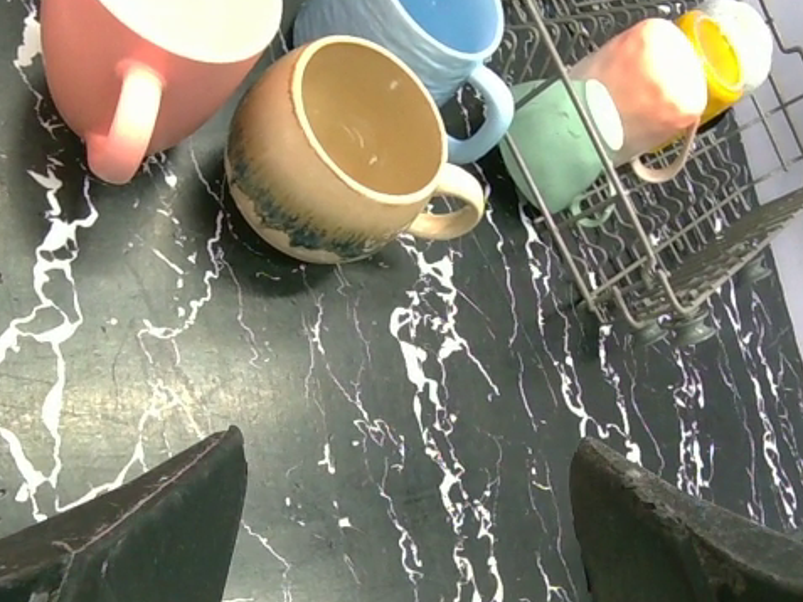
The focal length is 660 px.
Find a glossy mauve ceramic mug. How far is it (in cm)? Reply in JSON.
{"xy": [148, 41], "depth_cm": 23.0}
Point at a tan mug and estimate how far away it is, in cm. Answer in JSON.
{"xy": [295, 137], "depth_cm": 27.9}
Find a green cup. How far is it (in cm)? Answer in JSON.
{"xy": [549, 133], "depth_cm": 43.6}
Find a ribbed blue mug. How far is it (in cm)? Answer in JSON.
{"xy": [433, 12], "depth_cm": 40.5}
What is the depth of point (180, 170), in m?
0.336
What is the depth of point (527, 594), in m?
0.409
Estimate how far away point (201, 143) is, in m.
0.346
